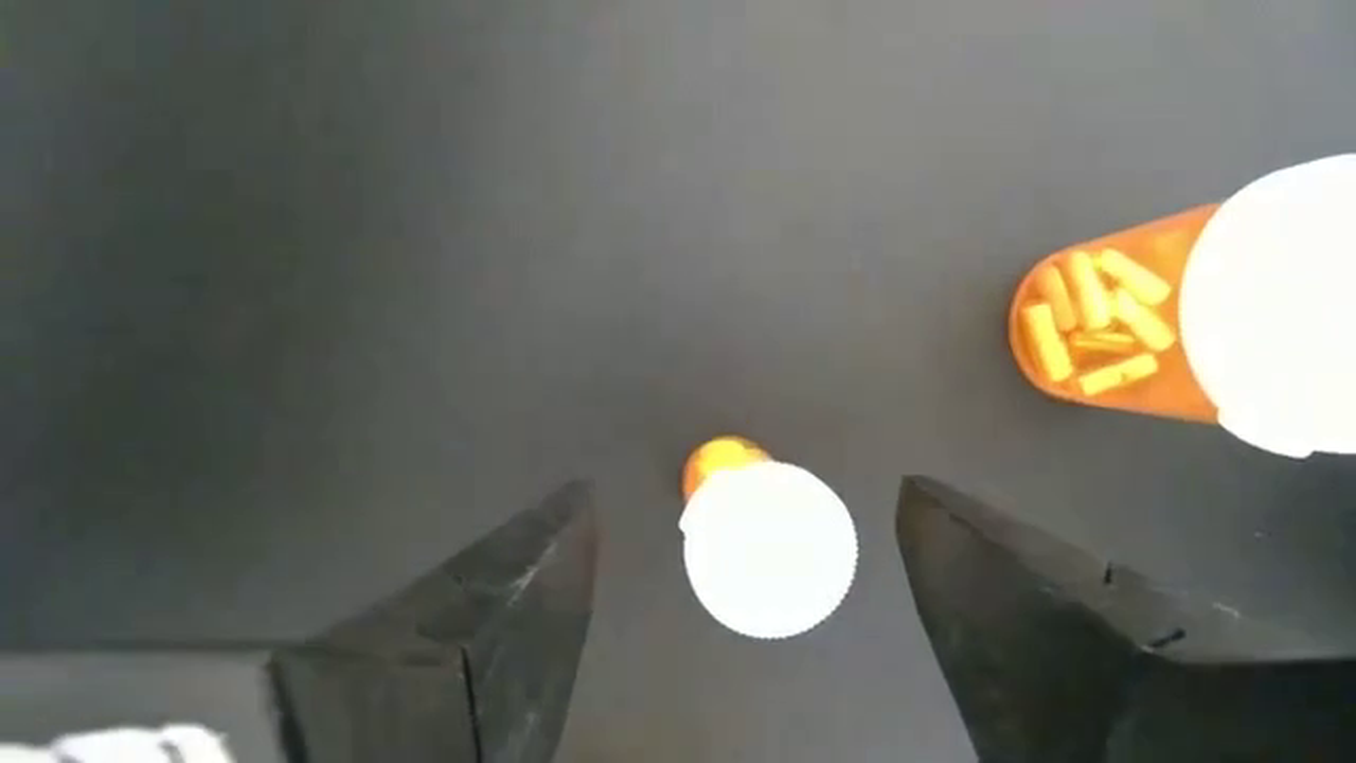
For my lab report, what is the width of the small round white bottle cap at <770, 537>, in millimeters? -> approximately 26 millimeters
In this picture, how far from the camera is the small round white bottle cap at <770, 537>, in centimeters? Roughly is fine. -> approximately 10 centimeters
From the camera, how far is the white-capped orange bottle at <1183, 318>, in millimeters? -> approximately 107 millimeters
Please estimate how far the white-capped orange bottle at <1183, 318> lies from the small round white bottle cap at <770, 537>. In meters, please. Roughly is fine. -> approximately 0.07 meters
